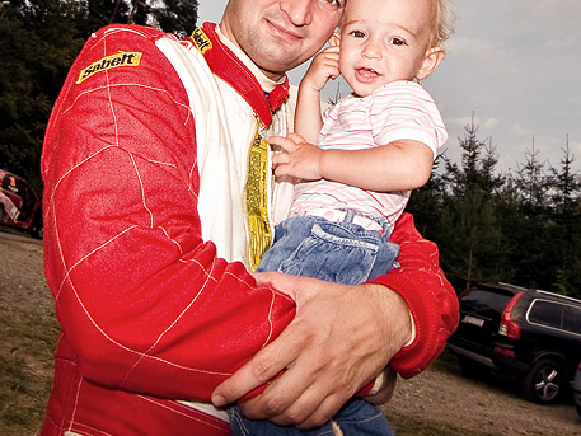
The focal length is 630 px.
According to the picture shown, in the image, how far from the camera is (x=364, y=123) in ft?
7.25

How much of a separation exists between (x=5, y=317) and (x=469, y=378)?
953 centimetres

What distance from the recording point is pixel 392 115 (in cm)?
216

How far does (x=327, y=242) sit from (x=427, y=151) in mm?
479

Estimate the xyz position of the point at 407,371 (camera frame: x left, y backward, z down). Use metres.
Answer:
(-0.29, -1.68, 0.36)

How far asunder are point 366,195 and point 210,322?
1.01 metres

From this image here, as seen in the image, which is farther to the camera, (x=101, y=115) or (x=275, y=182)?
(x=275, y=182)

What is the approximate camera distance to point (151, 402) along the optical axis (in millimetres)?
1489

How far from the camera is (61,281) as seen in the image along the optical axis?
1167 millimetres

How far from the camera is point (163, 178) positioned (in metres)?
1.25

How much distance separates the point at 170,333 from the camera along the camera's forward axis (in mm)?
1131

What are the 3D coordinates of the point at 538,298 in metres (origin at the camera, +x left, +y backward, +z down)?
(-4.76, -12.82, 1.39)

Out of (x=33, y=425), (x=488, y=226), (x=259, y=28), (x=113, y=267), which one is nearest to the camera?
(x=113, y=267)

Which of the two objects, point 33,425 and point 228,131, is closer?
point 228,131

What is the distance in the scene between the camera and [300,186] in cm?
216

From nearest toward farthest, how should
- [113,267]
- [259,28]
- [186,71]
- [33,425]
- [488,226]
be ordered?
1. [113,267]
2. [186,71]
3. [259,28]
4. [33,425]
5. [488,226]

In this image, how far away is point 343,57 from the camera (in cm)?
232

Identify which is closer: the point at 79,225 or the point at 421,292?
the point at 79,225

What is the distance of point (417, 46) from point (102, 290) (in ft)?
5.35

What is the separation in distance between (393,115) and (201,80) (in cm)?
80

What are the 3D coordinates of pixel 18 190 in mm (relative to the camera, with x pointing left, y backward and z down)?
(8763, -19856, -1041)

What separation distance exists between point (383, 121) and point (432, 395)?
9.47 m

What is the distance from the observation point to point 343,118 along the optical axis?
231 centimetres
